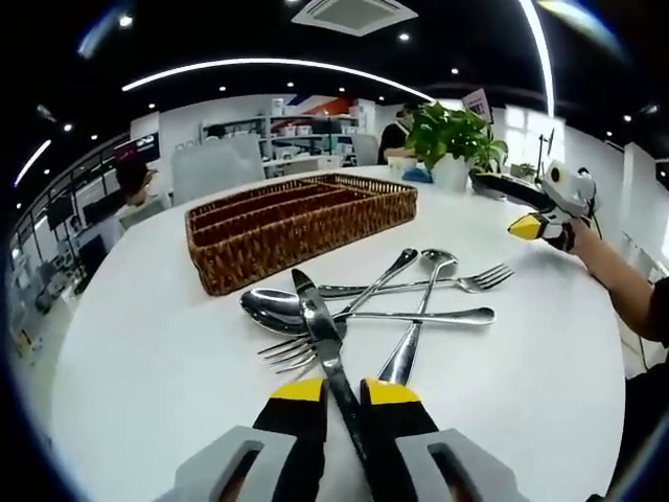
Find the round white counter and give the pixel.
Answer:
(136, 356)

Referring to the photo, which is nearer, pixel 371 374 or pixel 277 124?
pixel 371 374

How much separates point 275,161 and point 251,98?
2562mm

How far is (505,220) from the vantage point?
1.318 feet

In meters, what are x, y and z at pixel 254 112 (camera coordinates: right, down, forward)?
(-2.082, -3.566, 3.676)

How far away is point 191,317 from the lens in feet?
0.537

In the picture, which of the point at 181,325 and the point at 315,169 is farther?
the point at 315,169

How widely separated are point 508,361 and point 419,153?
71.4cm

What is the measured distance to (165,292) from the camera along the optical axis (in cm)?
19.4

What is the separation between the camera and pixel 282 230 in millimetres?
213

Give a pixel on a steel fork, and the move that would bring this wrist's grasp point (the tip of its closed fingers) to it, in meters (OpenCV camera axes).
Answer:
(293, 354), offset (-0.034, 0.004, 0.013)

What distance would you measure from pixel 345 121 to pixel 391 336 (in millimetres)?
5508

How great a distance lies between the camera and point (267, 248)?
210 mm

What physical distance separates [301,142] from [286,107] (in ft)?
4.087

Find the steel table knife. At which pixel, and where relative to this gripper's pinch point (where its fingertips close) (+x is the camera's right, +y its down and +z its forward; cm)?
[319,335], offset (-1.5, -1.0, 1.2)

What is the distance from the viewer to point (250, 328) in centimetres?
15.8

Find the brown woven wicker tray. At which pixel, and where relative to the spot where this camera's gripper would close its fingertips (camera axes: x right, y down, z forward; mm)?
(303,220), offset (-43, -104, 101)

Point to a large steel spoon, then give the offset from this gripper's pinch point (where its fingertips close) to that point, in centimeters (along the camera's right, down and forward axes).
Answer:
(277, 309), offset (-4.8, -2.3, 3.0)

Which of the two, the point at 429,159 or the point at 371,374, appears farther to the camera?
the point at 429,159

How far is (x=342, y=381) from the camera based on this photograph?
10.8 cm

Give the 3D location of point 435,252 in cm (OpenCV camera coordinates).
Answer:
(10.0, -2.2, 23.8)

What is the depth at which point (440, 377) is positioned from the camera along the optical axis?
11.3 centimetres
